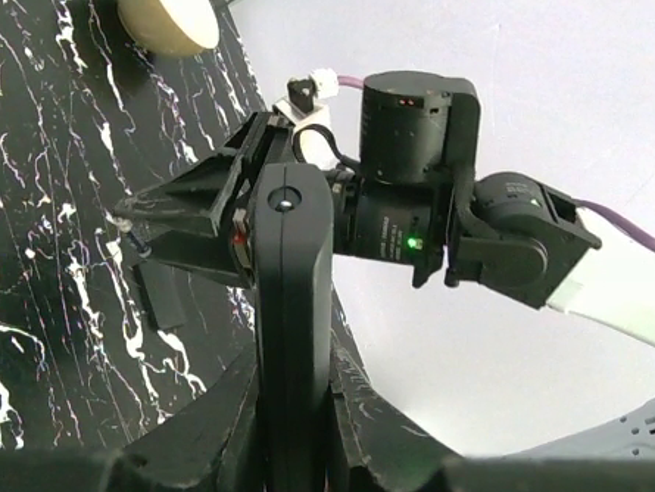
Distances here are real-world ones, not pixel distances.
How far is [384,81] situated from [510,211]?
0.107m

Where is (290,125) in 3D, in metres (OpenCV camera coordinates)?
(-0.027, -0.086, 0.418)

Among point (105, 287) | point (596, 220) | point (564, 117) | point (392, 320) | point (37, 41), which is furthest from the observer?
point (392, 320)

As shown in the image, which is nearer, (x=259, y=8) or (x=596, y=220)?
(x=596, y=220)

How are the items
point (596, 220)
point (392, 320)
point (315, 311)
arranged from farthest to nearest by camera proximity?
point (392, 320) → point (596, 220) → point (315, 311)

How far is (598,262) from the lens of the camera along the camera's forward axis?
1.181 feet

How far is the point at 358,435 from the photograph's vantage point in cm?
8.6

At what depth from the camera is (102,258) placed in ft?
1.392

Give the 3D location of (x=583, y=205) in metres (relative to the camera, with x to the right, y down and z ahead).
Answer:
(0.169, -0.026, 0.388)

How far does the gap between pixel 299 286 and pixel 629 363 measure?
81.2cm

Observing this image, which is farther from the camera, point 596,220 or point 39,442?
point 596,220

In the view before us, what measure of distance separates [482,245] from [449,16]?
0.584 metres

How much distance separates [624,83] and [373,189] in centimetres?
54.8

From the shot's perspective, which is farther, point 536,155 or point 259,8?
point 259,8

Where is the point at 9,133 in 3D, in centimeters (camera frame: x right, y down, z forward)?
(-21.9, -7.8, 39.0)

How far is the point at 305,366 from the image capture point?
96 millimetres

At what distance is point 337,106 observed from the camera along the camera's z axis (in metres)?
0.887

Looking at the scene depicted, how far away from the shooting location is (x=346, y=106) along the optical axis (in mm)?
883

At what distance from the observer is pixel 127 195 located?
481 mm

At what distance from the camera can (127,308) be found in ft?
1.403

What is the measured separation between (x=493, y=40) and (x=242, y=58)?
0.352 metres

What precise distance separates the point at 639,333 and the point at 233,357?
0.333 metres

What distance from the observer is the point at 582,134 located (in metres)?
0.777
